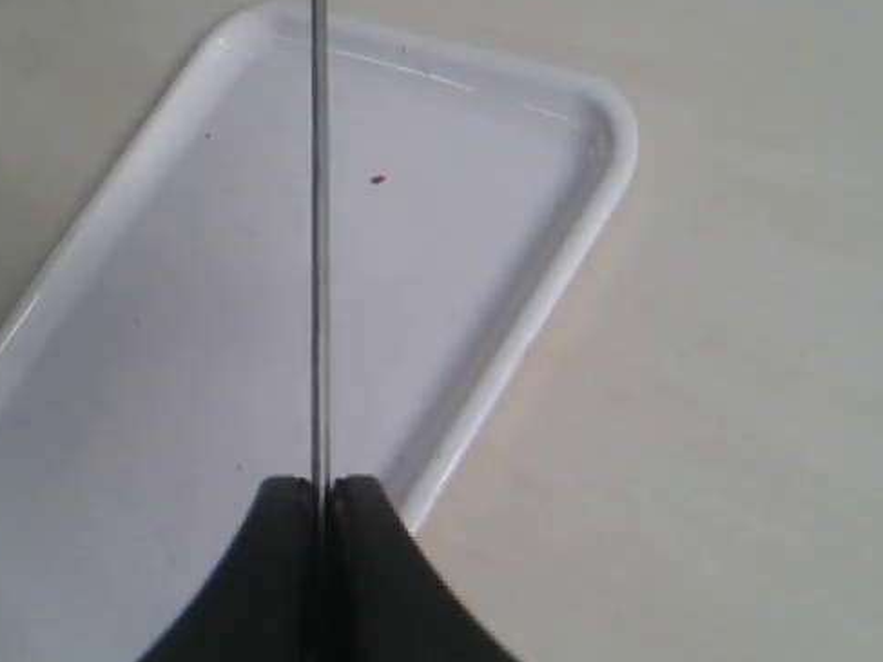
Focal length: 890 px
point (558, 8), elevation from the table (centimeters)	0
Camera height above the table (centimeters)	24
